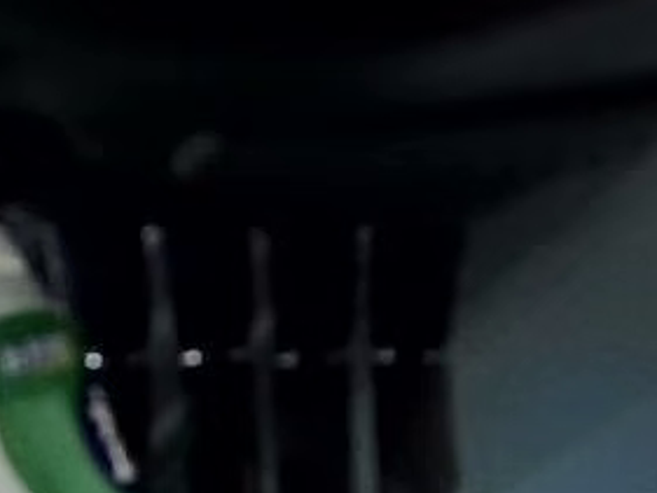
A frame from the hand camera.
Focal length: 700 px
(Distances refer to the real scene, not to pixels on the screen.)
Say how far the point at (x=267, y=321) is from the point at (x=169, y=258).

~0.019 m.

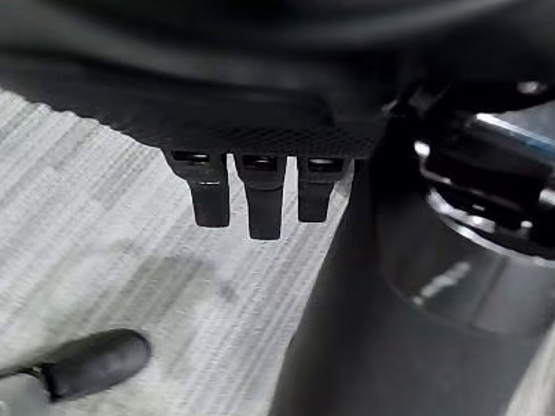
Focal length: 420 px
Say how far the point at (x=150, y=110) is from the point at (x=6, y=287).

~0.591 m.

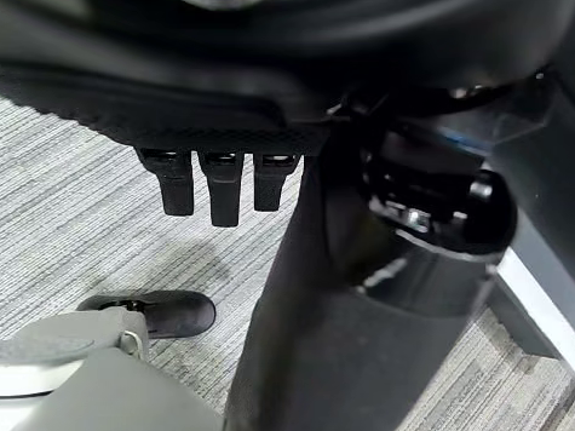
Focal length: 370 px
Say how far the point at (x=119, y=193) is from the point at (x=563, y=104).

~0.737 m.

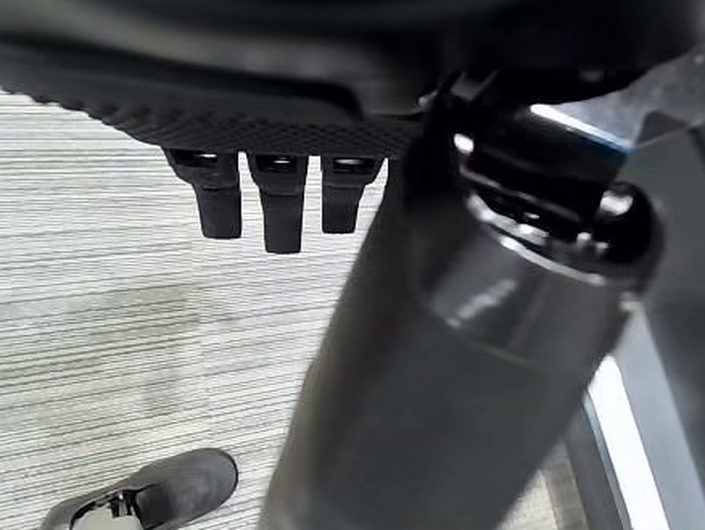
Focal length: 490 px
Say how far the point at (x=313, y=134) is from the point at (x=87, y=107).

~0.034 m.

